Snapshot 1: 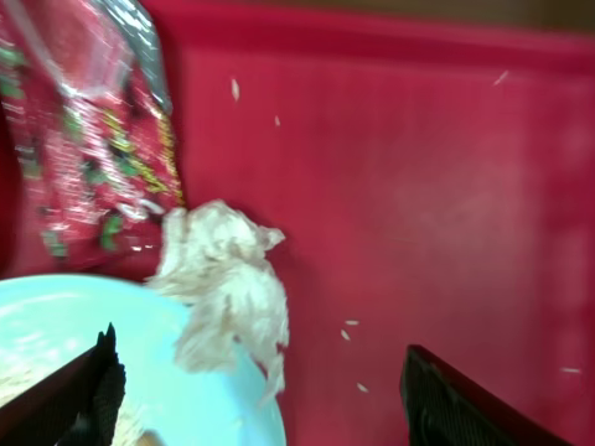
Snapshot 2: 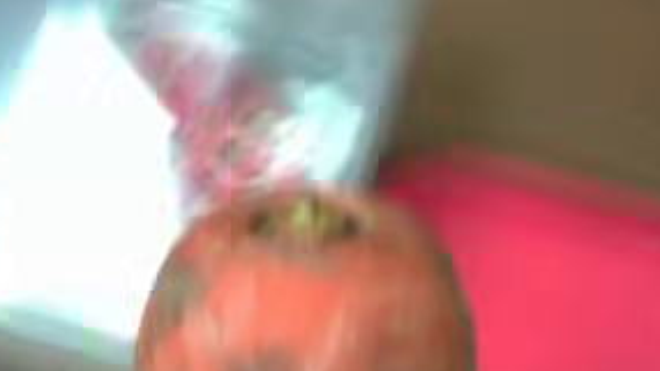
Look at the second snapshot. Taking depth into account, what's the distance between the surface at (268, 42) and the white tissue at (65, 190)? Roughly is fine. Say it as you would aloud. One hundred thirty-five millimetres.
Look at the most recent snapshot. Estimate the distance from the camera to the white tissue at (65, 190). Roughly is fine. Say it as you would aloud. Three hundred ninety-four millimetres.
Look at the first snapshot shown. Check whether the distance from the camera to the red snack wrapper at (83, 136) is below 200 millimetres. Yes.
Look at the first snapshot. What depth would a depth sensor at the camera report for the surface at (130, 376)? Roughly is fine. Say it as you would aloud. One hundred seventy-eight millimetres.
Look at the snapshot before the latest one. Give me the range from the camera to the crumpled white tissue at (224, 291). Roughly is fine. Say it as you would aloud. One hundred fifty-six millimetres.
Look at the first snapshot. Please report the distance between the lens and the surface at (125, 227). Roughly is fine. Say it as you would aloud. One hundred sixty-nine millimetres.
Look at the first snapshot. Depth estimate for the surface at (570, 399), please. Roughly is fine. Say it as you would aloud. Two hundred sixty-seven millimetres.
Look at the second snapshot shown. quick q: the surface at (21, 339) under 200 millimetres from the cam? No.
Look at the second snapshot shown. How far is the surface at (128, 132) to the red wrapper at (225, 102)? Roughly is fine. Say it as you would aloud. Fifty-four millimetres.
